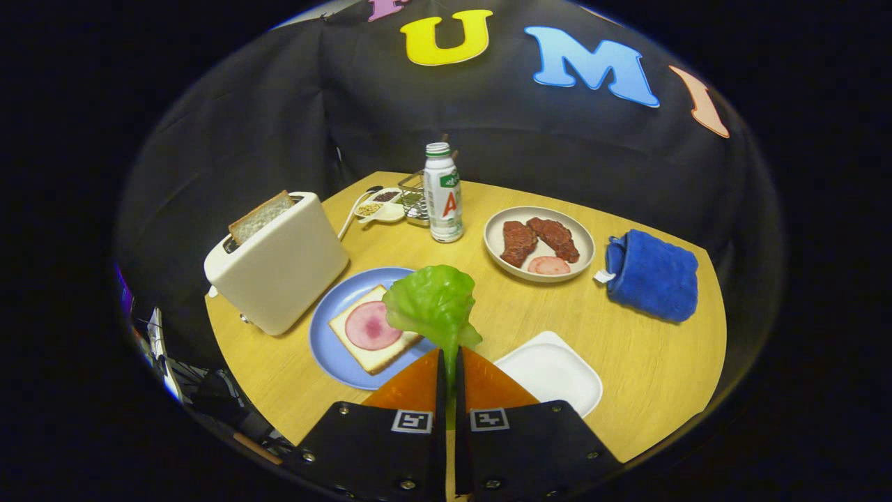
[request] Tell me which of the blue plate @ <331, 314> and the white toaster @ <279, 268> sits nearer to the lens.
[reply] The white toaster is nearer.
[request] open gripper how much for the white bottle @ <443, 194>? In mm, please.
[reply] Looks like 59 millimetres.
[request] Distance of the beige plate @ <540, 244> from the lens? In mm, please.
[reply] That's 388 millimetres.
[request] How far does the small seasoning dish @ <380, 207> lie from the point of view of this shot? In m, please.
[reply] 0.52 metres, roughly.
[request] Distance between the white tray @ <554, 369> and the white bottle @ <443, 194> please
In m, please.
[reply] Best guess: 0.33 metres.
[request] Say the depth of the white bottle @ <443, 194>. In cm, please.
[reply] It's about 35 centimetres away.
